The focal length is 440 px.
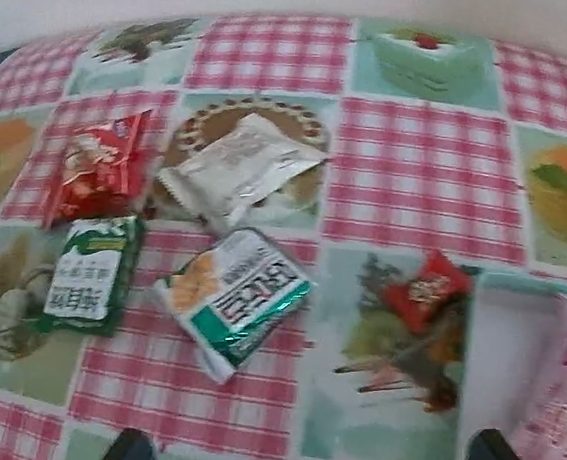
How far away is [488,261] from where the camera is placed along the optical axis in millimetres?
233

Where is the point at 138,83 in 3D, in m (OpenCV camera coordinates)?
(-0.118, -0.125, 0.339)

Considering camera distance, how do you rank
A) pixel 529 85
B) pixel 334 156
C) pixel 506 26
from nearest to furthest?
pixel 334 156 < pixel 529 85 < pixel 506 26

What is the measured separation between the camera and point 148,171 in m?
0.295

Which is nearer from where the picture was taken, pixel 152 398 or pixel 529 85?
pixel 152 398

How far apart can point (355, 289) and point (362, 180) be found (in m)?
0.075

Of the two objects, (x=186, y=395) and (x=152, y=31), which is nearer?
(x=186, y=395)

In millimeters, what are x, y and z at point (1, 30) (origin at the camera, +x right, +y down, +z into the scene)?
(-357, -276, 444)

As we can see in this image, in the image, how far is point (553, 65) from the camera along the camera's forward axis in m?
0.317

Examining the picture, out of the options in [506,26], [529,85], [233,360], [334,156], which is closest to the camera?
[233,360]

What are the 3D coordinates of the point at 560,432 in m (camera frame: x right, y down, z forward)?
(0.116, 0.079, 0.143)

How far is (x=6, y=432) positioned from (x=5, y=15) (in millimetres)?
488

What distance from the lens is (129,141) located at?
0.881 feet

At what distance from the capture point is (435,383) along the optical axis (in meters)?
0.198

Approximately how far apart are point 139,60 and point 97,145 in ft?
0.440

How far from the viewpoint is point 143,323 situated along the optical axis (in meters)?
0.231

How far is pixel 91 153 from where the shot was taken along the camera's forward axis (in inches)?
10.01

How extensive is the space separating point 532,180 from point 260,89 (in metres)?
0.202

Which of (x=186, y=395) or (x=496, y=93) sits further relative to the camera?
(x=496, y=93)

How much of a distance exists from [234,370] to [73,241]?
12.2 cm

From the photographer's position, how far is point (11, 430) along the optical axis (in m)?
0.200

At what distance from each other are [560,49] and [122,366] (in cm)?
44.6

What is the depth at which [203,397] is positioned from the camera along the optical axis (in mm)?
205
